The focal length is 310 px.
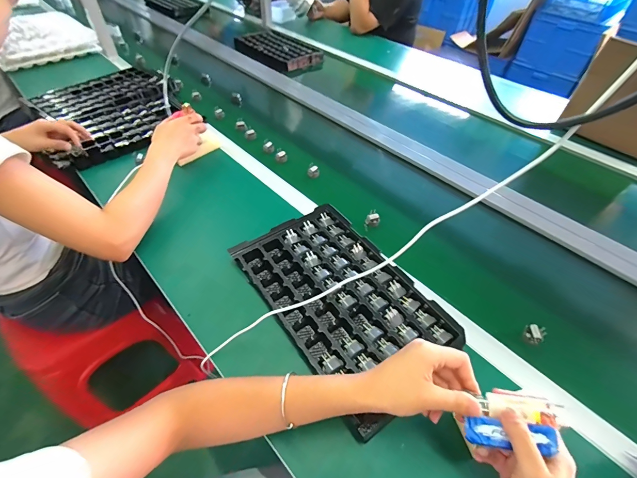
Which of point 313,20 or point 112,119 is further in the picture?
point 313,20

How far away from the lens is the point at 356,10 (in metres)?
1.392

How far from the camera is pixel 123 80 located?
970 millimetres

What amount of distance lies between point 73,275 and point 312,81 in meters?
1.720

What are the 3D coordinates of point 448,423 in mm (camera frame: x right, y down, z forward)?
(160, 226, 377)

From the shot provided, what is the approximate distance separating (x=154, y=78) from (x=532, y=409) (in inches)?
47.21

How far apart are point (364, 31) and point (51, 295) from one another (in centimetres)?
156.2

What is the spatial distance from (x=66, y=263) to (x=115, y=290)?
11.0 centimetres

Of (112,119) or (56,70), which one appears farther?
(56,70)

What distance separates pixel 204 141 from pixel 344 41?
126.6 centimetres

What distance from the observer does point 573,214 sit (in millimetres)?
962

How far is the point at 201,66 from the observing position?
170.8 cm

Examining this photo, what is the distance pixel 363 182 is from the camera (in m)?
1.529

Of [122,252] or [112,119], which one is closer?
[122,252]

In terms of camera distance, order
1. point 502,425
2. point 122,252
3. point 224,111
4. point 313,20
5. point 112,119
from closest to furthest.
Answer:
point 502,425, point 122,252, point 112,119, point 224,111, point 313,20

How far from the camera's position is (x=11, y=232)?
51.1 centimetres

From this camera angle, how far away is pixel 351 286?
50.6 cm

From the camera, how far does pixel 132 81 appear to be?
0.968m

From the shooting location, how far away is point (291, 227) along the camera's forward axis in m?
0.577

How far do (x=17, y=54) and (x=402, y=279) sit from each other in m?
1.429

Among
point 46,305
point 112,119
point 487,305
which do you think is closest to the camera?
point 46,305

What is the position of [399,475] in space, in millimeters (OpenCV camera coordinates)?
(97, 283, 368)

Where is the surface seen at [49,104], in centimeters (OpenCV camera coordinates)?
(-73.8, -36.9, 86.2)
